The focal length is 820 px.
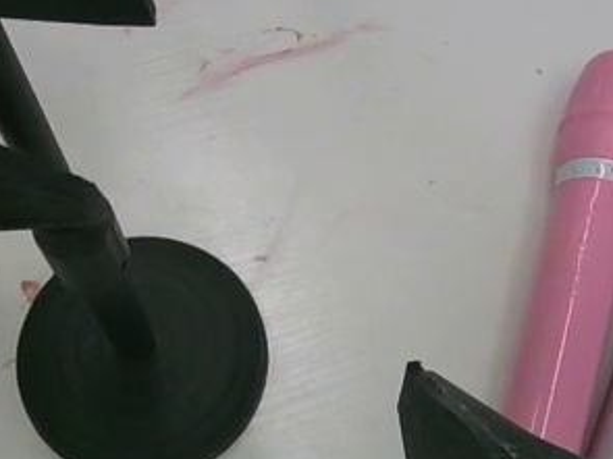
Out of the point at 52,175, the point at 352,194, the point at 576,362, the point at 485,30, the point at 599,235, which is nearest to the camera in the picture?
the point at 52,175

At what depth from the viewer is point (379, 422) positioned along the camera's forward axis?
346mm

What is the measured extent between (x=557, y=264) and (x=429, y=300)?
0.056 m

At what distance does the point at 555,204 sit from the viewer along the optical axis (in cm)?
37.0

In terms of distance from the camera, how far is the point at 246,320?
351mm

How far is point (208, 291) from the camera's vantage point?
35.5 cm

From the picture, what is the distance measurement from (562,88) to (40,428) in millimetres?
298

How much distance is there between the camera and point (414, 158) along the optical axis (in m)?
0.404

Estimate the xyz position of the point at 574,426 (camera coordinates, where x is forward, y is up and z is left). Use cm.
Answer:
(32.1, -7.6, -10.3)

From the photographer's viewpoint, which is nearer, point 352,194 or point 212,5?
point 352,194

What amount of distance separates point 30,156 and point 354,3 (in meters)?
0.302

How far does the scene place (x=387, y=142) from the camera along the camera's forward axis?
1.336ft

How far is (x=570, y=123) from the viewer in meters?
0.380

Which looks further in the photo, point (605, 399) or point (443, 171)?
point (443, 171)

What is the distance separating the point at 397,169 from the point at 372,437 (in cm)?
13.0

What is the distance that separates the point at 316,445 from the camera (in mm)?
340

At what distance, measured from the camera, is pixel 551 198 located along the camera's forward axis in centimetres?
39.6

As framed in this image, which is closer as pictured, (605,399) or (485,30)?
(605,399)

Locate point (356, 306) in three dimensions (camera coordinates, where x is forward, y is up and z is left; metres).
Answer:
(0.369, -0.035, -0.022)

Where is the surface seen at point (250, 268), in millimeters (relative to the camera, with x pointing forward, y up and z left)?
(375, -18, 26)

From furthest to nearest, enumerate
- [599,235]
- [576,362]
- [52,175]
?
[599,235] → [576,362] → [52,175]

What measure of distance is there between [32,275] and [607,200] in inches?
10.06

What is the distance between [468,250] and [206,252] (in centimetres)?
12.0
